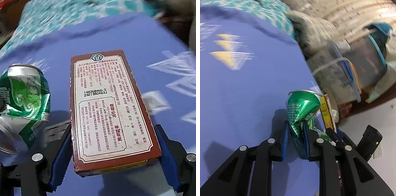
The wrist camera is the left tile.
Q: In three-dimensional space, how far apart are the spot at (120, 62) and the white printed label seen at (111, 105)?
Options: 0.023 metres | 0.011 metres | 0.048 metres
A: 0.048 metres
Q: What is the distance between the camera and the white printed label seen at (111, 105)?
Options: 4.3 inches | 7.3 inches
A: 4.3 inches
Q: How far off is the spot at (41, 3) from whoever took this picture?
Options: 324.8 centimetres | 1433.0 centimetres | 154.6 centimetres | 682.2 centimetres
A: 154.6 centimetres
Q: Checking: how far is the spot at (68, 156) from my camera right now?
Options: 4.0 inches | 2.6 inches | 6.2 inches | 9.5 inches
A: 4.0 inches
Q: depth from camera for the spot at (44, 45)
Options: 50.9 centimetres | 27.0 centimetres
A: 50.9 centimetres
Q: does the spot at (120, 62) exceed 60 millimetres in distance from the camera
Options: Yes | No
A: Yes
